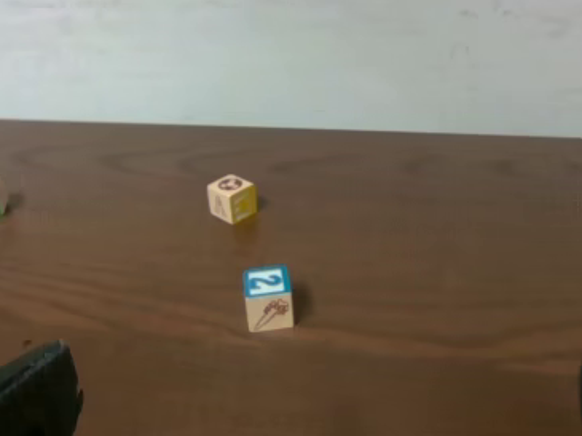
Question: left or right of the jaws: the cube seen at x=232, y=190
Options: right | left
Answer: left

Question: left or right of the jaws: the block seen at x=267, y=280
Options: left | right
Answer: left

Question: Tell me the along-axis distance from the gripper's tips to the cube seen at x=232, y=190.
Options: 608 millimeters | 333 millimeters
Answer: 333 millimeters

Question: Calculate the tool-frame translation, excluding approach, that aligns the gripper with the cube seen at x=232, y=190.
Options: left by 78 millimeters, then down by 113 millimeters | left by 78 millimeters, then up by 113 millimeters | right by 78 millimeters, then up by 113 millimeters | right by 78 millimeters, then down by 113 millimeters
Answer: left by 78 millimeters, then down by 113 millimeters

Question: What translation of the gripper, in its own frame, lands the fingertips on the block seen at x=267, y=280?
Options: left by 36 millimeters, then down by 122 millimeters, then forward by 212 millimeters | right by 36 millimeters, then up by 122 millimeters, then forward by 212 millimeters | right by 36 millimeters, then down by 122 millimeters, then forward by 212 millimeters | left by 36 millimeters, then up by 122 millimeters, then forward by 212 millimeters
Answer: left by 36 millimeters, then down by 122 millimeters, then forward by 212 millimeters

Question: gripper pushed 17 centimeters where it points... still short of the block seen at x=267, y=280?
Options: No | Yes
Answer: Yes

